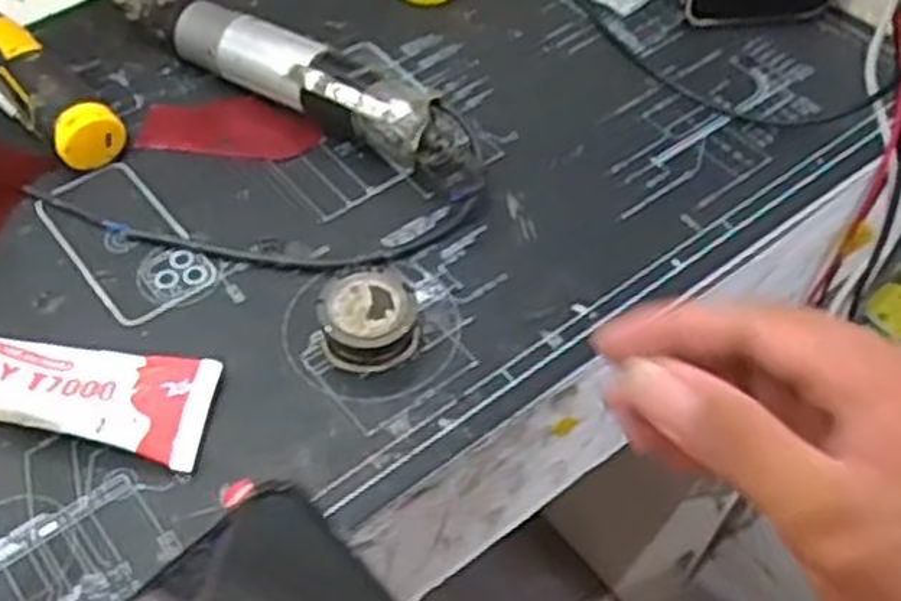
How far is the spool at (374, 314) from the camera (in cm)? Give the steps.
Endpoints: (370, 268), (369, 374)
Real span ≈ 4.2 cm
Span in pixels = sqrt((370 - 369)^2 + (374 - 268)^2) = 106 px
Focal length ≈ 990 px
Distance = focal length * real span / span in pixels = 990 * 4.2 / 106 = 39.2 cm
